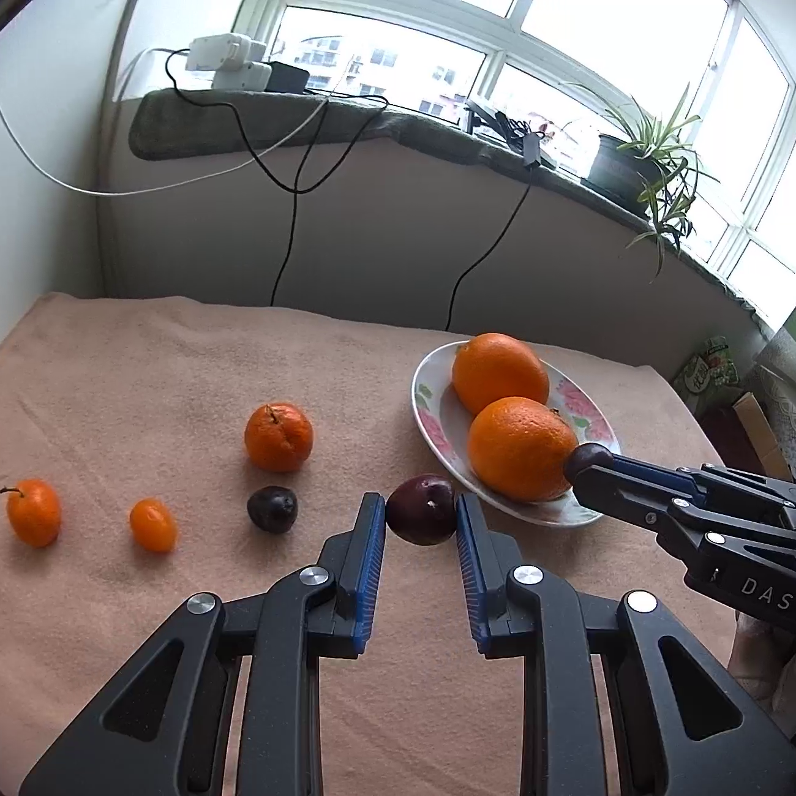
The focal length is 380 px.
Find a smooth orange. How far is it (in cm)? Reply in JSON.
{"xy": [521, 443], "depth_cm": 20.7}
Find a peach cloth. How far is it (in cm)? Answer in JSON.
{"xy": [116, 401], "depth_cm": 19.5}
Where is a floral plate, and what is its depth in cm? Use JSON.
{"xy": [443, 421], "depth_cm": 26.4}
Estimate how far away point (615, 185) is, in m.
0.491
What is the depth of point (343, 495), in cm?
21.6
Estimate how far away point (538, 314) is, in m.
0.565
